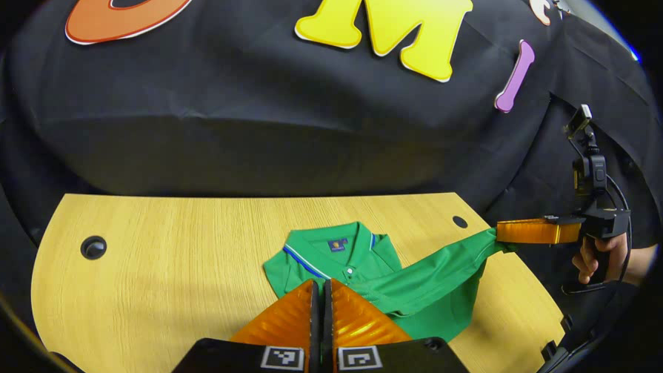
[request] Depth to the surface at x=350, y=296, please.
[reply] Approximately 12.0 cm.
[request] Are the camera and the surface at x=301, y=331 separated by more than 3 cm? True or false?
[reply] True.
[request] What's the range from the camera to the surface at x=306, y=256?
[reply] Approximately 34.8 cm.
